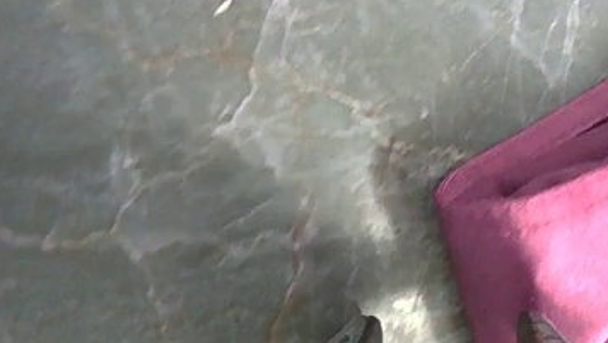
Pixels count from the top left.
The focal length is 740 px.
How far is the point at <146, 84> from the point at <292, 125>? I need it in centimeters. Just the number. 2.6
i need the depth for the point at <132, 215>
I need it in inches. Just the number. 5.0
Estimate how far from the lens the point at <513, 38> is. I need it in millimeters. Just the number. 152
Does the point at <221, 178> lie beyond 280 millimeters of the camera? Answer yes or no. No.
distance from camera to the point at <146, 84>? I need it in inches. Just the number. 4.8
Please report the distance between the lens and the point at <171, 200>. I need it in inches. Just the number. 5.0
